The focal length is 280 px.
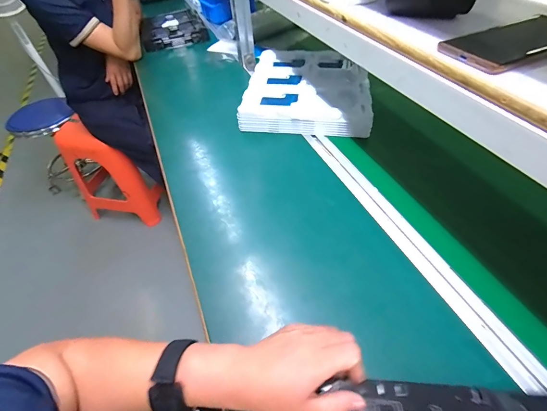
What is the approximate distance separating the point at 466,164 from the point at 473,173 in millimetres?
19

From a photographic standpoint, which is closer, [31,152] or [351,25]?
[351,25]

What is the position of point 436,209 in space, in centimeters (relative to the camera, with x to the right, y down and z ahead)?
(30.9, 0.8, 53.6)

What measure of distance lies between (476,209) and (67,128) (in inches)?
54.20

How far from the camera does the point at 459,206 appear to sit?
51.0 cm

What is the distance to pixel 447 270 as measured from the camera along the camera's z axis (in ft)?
1.313

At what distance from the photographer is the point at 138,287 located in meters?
1.528

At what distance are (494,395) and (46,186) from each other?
1.816 m

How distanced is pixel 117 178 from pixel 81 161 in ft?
1.609

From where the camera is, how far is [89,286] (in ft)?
4.981

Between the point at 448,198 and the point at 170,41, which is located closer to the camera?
the point at 448,198

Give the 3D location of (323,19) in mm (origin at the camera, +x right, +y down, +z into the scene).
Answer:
(83, -306, 468)

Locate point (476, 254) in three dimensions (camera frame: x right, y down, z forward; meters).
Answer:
(0.339, 0.082, 0.473)

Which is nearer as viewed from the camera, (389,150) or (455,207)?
(455,207)

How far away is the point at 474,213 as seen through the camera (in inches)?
19.34

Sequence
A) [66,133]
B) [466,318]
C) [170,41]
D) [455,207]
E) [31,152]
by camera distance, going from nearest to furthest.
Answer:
[466,318]
[455,207]
[170,41]
[66,133]
[31,152]

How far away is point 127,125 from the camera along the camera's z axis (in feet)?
3.326

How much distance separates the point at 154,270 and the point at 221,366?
138.1 centimetres

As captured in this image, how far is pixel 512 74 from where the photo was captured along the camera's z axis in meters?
0.277

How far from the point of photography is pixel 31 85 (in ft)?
6.952

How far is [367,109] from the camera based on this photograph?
0.566 m

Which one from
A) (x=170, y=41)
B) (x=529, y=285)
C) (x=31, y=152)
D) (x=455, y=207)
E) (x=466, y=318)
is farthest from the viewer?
(x=31, y=152)

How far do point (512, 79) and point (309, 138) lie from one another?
36.1 centimetres
